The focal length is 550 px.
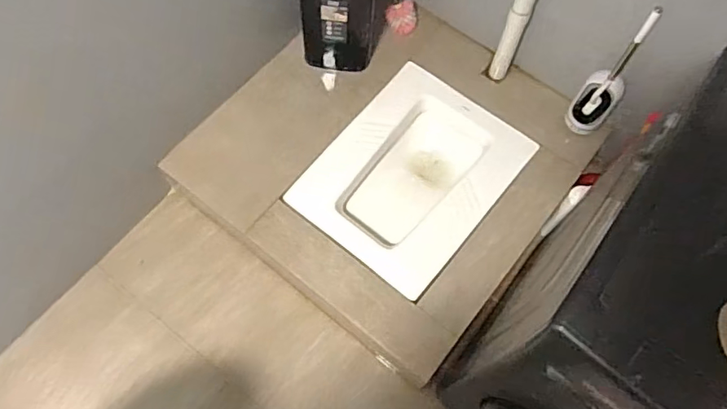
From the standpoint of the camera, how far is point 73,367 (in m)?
1.417

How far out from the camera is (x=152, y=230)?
1.548 m

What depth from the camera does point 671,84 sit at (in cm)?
134.8

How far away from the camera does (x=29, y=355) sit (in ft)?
4.609

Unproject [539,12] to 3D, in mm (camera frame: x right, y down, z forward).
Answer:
(471, -512, 1459)

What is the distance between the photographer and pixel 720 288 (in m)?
0.637

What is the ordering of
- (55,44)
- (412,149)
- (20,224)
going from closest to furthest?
(55,44), (20,224), (412,149)

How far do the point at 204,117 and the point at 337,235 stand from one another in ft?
1.688

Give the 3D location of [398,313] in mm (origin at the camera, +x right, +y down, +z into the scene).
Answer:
(87, 266, 1339)

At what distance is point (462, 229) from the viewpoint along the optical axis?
4.737 feet

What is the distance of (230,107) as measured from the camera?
1564 millimetres

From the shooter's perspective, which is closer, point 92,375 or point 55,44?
point 55,44

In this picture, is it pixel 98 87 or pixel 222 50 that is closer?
pixel 98 87

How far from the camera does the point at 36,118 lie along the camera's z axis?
124.2cm

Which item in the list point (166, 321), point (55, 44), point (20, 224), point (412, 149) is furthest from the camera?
point (412, 149)

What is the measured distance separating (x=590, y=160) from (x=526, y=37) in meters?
0.410

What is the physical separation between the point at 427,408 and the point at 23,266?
105.9cm

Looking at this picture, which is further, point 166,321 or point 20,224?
point 166,321

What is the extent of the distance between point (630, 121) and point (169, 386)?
1.407m

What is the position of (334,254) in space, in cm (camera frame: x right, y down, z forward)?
(-7.4, 12.9, 140.6)

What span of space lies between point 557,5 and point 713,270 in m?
0.967

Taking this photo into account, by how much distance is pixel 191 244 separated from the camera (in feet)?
5.071

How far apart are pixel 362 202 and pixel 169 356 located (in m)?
0.646
